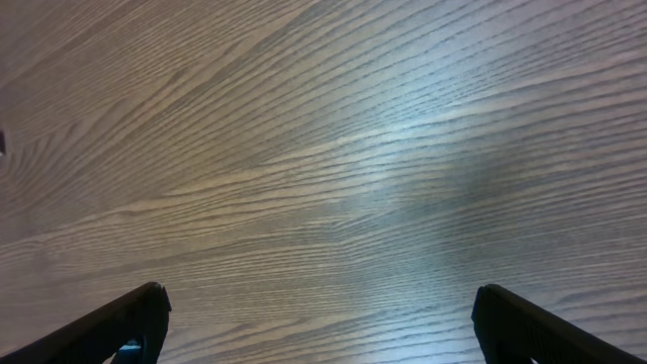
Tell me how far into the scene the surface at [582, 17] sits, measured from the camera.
I'd estimate 8.8 in.
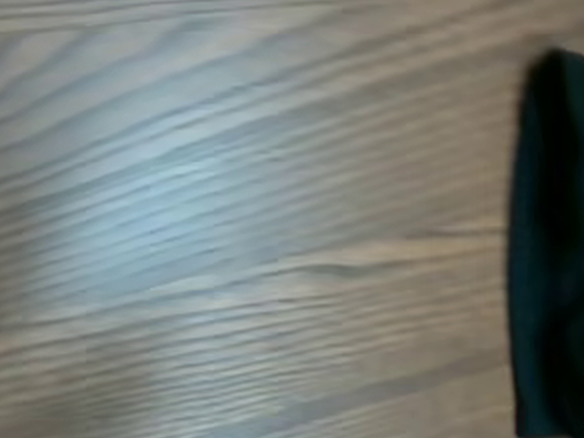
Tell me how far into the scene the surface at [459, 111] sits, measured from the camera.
I'd estimate 14.1 in.
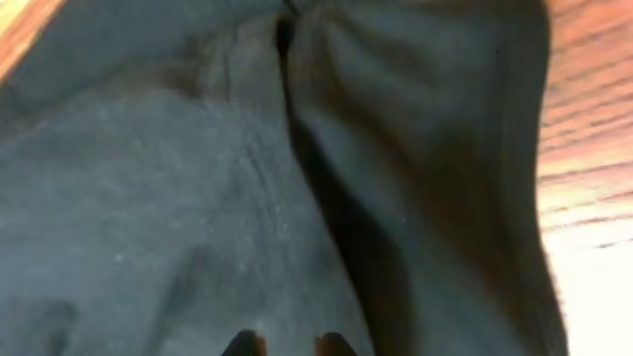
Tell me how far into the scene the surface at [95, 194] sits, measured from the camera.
I'd estimate 7.6 in.
